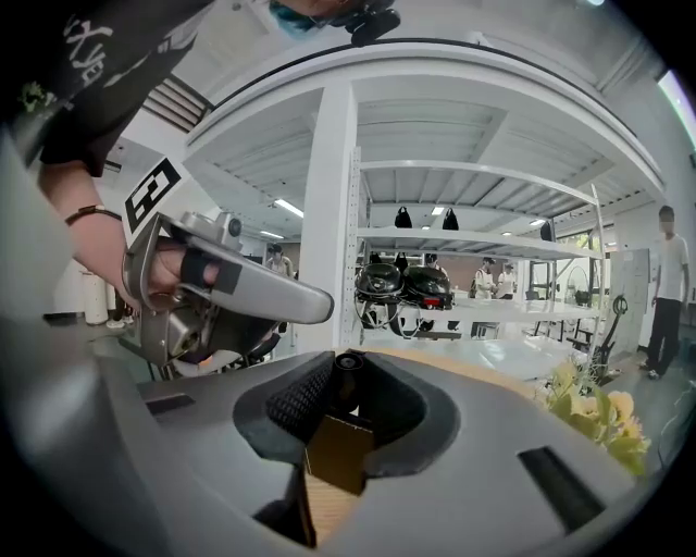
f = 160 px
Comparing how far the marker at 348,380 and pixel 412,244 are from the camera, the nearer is the marker at 348,380.
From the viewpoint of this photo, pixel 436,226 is 4.09 m away.
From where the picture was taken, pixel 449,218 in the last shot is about 1.28 m away.
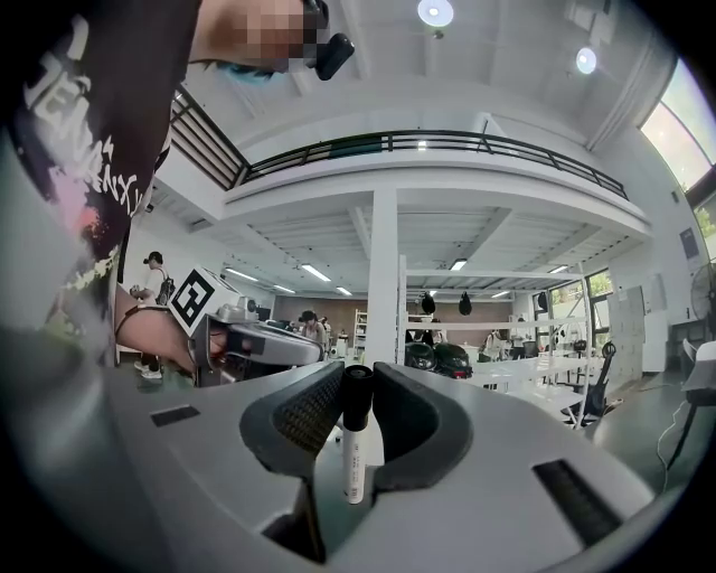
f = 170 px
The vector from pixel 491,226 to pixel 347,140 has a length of 2.47 m.
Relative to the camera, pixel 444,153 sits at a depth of 1.34 m.
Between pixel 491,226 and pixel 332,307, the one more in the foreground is pixel 491,226.
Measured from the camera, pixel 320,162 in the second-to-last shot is 0.84 m away.
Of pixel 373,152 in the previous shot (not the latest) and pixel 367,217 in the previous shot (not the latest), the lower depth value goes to pixel 367,217 in the previous shot (not the latest).
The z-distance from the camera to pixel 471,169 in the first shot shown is 0.72 m.
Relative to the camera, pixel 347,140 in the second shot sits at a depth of 2.10 m.
